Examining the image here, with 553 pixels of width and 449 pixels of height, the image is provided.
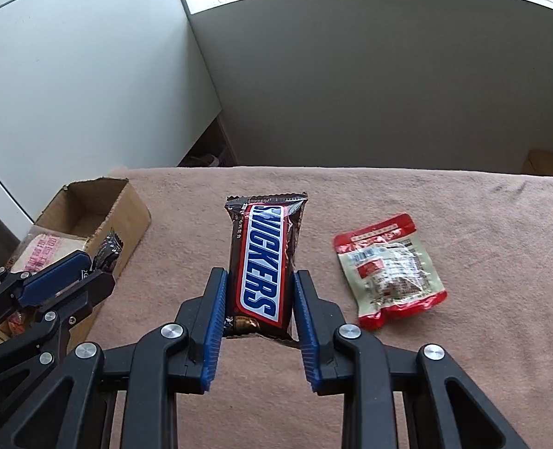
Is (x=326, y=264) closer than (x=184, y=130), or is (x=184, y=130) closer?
(x=326, y=264)

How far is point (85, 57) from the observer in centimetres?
36.3

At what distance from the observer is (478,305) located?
0.605ft

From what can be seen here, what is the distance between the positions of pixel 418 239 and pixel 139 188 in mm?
380

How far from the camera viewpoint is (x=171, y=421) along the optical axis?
0.050m

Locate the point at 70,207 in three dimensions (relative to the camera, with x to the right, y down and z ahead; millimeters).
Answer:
(-315, -20, 354)

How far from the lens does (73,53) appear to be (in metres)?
0.336

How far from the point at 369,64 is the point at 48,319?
73.8 centimetres

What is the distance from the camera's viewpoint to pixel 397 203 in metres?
0.272

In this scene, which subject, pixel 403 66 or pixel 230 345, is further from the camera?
pixel 403 66

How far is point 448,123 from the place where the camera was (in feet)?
2.082

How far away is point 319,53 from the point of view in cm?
60.4

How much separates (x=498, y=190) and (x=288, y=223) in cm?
27.2

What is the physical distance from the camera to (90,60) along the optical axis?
377mm

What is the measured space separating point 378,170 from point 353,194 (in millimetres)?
48

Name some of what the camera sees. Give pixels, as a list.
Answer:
- red-and-clear snack pouch (390, 267)

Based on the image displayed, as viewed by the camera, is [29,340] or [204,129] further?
[204,129]

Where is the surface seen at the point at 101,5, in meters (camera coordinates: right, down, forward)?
(-0.336, -0.425, 0.351)
